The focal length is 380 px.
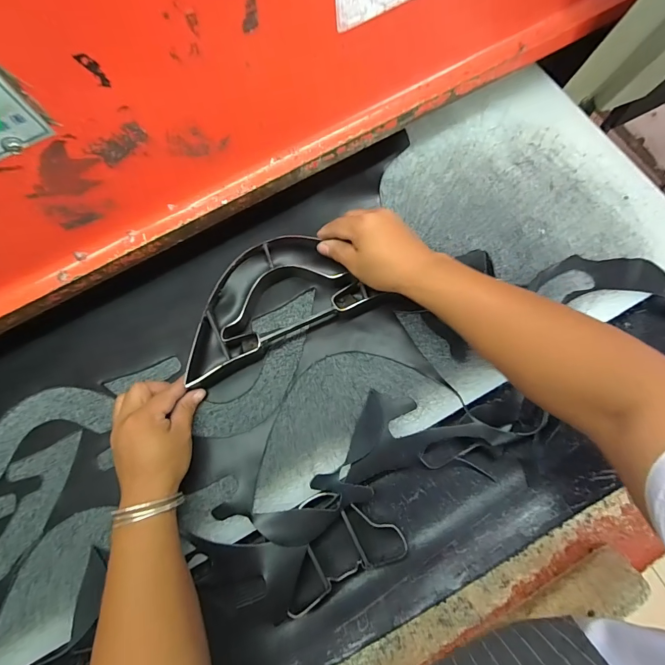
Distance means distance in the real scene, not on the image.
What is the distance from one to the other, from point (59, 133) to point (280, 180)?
20.4cm

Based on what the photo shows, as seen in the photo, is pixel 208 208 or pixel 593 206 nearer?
pixel 208 208

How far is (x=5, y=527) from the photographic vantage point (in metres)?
0.402

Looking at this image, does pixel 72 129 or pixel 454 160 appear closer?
pixel 72 129

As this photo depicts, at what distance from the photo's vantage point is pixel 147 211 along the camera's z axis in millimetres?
401

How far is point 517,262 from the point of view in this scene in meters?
0.447

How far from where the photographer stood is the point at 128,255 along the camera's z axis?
41.0 cm

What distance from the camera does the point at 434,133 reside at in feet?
1.646

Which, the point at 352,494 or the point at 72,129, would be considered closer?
the point at 72,129

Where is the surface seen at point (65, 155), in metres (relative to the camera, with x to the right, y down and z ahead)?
(-0.219, -0.146, 0.312)

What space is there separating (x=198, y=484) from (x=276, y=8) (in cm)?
43.9

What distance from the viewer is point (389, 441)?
1.317 feet

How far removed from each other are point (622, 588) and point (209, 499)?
0.397 m

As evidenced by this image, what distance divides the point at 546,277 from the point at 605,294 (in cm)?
6.6

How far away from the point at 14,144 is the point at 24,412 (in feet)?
0.982

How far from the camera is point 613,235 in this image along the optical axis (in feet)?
1.466

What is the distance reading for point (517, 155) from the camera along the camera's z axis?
1.596 feet

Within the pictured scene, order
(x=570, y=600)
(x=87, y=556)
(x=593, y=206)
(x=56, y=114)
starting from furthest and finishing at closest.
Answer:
(x=593, y=206), (x=87, y=556), (x=570, y=600), (x=56, y=114)

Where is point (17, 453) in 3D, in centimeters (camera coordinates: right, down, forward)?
(-35.0, 13.5, 42.4)

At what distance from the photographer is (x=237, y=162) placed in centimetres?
39.9

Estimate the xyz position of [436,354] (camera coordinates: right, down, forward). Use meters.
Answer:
(0.117, 0.025, 0.424)

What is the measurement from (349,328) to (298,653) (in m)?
0.329

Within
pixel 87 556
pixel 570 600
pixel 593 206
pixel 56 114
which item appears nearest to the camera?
pixel 56 114
